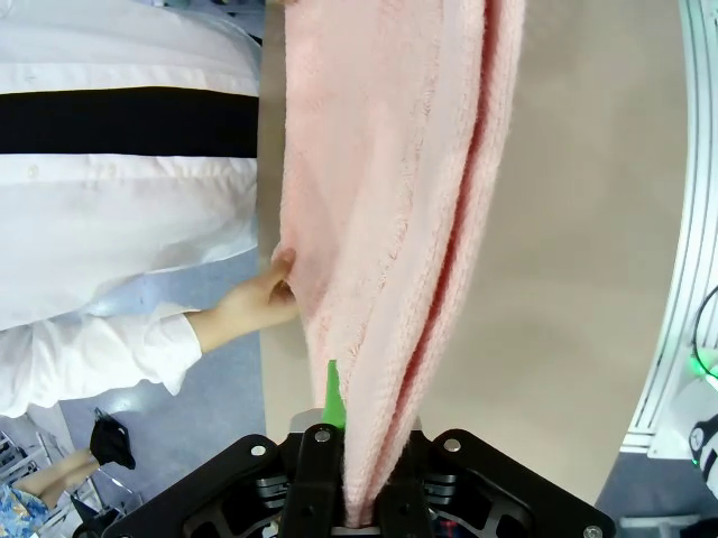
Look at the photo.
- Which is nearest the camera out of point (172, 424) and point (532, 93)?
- Point (532, 93).
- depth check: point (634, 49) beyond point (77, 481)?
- No.
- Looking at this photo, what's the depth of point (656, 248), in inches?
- 16.6 inches.
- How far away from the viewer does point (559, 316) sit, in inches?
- 19.2 inches.
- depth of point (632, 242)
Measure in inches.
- 17.0 inches.
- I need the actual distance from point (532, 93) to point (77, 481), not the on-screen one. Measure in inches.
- 124.2 inches.
